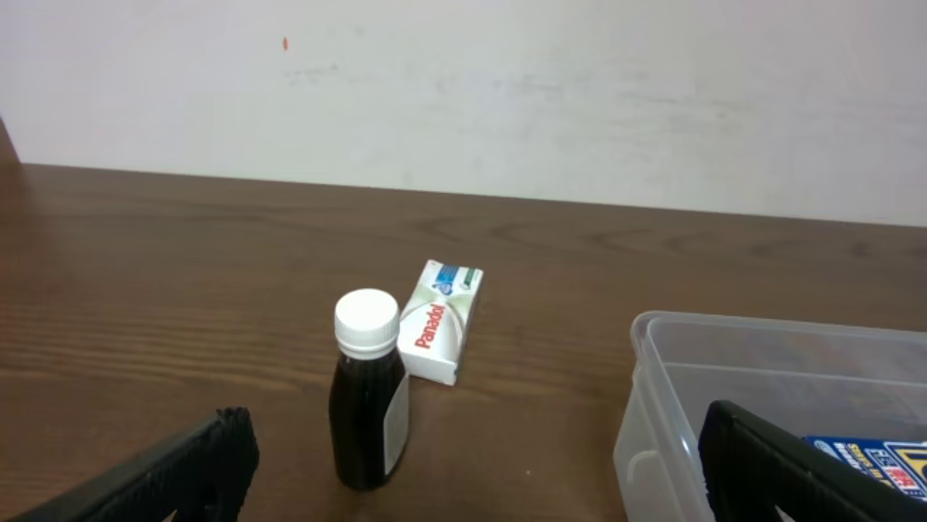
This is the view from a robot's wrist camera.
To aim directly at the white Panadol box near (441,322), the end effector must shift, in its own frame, down.
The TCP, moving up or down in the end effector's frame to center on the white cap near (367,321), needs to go 4.5cm down.
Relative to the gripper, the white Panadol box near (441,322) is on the left.
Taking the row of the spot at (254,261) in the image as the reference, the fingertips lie below it.
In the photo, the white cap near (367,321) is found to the left of the gripper.
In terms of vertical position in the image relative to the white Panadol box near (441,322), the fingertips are further down.
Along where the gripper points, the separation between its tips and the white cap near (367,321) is 10.8cm.
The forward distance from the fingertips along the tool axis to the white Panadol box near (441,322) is 22.0cm.
